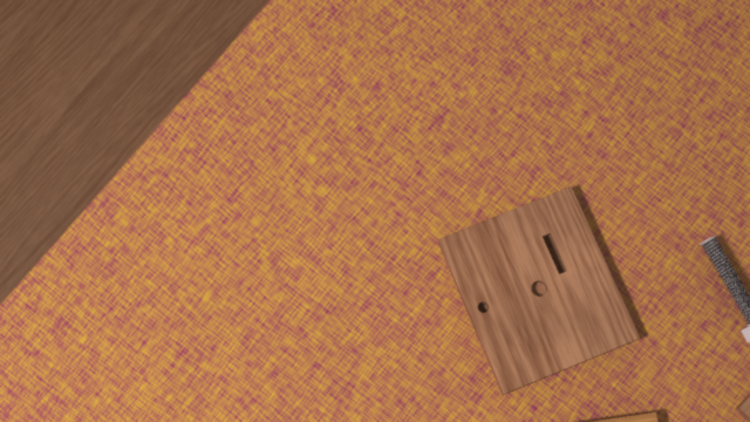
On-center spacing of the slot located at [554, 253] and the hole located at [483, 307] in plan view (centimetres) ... 7
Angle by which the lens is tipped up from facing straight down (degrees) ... 13
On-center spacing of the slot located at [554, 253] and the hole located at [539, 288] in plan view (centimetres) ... 3
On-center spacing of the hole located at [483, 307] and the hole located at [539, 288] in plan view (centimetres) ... 5
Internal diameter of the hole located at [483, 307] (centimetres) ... 1
